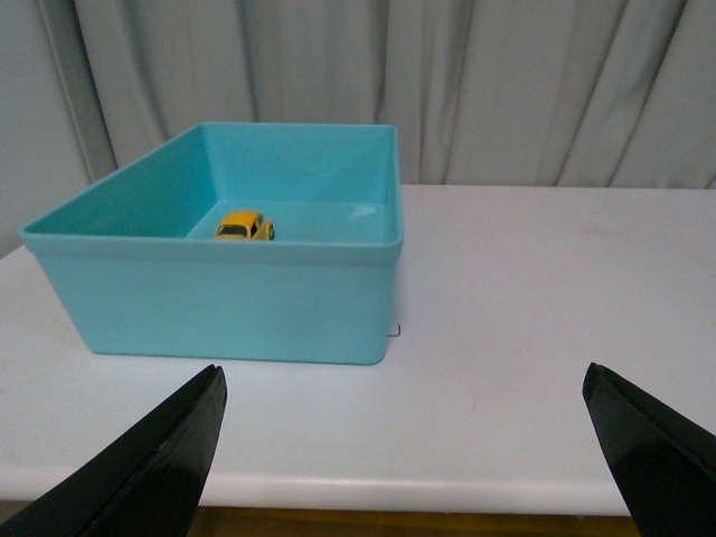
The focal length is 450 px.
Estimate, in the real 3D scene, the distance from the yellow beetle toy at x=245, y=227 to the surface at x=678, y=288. 449 millimeters
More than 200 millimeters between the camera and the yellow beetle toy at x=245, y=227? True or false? True
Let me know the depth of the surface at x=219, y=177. 586 millimeters
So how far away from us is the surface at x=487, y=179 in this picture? 640 millimeters
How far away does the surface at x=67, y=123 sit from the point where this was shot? 564 millimeters
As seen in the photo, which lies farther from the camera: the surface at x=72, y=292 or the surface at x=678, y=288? The surface at x=678, y=288
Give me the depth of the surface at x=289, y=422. 291 millimeters
